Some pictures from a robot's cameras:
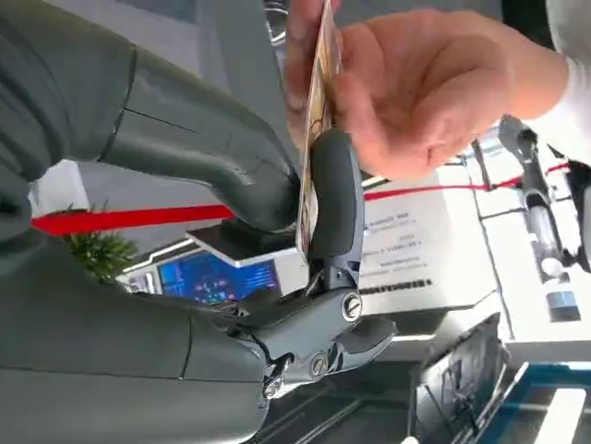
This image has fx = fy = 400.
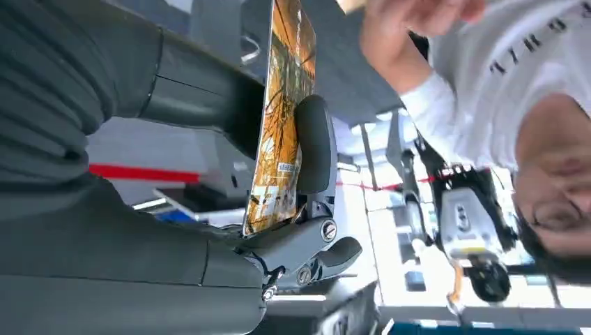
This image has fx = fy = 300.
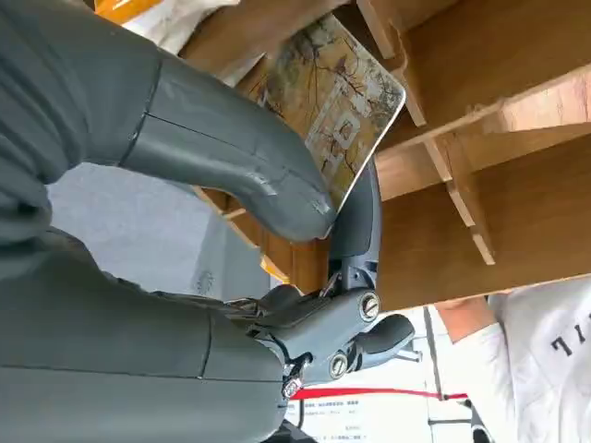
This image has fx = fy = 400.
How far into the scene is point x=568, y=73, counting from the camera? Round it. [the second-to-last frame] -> 0.6 meters
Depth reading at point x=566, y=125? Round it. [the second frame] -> 0.5 meters
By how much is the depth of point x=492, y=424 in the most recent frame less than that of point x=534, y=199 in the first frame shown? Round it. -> 0.9 meters
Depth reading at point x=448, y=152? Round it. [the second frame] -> 0.7 meters
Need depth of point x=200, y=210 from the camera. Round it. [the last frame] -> 2.0 meters
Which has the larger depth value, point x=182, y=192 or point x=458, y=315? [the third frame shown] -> point x=182, y=192
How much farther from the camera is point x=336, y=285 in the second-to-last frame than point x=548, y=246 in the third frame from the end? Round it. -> 3.4 meters
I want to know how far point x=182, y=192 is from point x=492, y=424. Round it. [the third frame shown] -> 1.5 meters
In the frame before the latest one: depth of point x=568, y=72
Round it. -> 0.6 meters
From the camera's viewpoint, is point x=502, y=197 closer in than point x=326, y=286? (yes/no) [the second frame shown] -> yes
